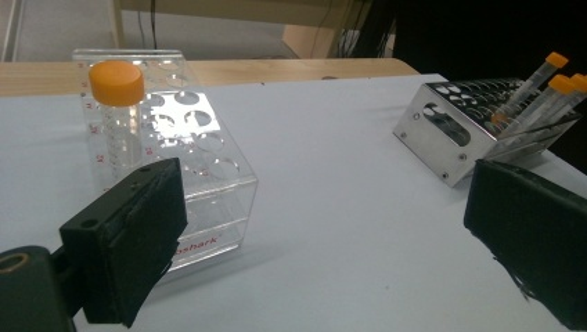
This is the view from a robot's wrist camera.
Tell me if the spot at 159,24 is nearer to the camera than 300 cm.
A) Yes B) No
A)
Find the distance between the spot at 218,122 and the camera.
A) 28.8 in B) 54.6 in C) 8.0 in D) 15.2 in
C)
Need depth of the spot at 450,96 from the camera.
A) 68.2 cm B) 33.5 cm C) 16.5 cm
B)
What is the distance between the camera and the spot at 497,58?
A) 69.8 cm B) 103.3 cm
B)
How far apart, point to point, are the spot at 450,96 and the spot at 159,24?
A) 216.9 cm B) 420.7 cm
A)
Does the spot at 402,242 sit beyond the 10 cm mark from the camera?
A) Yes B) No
A)
